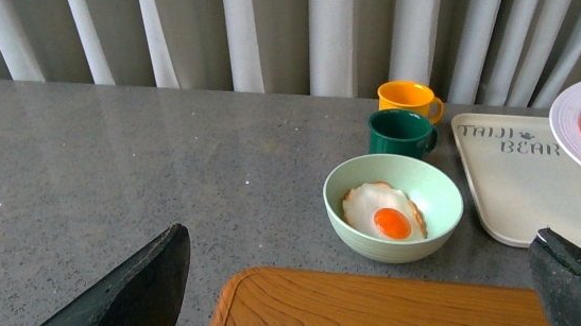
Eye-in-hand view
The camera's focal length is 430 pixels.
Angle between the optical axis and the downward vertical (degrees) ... 56 degrees
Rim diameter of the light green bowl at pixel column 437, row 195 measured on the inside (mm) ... 127 millimetres
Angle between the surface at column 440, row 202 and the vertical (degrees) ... 24 degrees
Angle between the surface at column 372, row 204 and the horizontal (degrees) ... 13 degrees
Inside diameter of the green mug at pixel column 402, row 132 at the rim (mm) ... 67 millimetres
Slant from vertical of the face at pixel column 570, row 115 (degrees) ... 75 degrees
